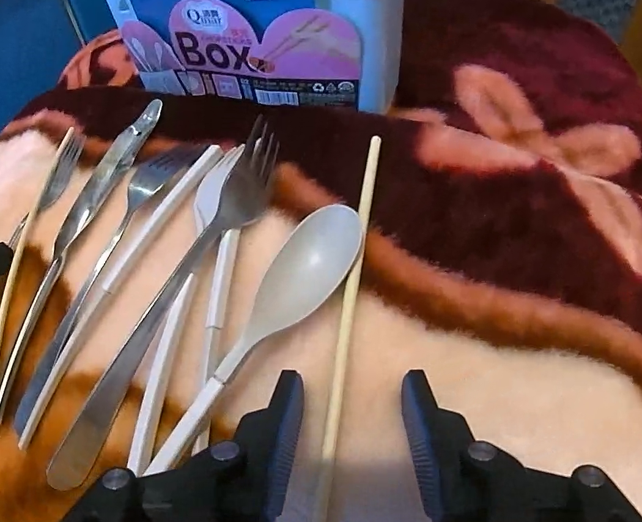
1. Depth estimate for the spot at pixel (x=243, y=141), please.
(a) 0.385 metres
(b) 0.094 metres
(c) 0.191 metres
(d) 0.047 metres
(c)
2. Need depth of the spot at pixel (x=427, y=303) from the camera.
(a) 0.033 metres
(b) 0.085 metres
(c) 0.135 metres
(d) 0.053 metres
(c)
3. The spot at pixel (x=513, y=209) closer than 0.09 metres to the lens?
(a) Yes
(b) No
(b)
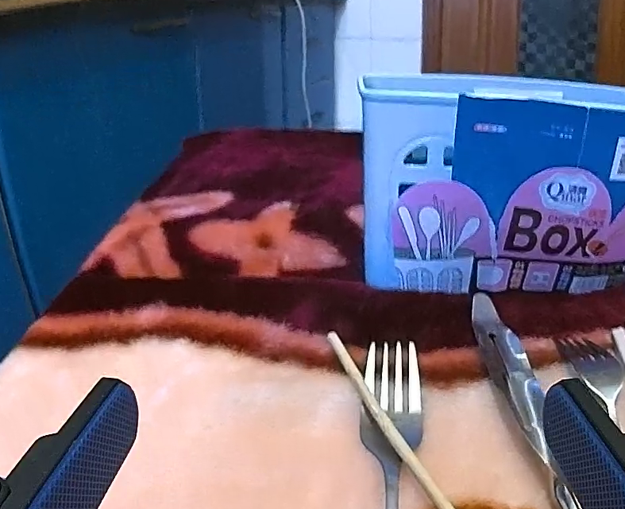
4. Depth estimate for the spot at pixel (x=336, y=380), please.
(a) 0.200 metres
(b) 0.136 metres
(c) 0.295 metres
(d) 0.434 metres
(a)
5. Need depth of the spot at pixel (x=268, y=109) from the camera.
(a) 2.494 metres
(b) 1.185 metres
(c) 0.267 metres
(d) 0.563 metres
(b)
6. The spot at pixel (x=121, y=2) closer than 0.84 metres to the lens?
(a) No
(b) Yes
(b)
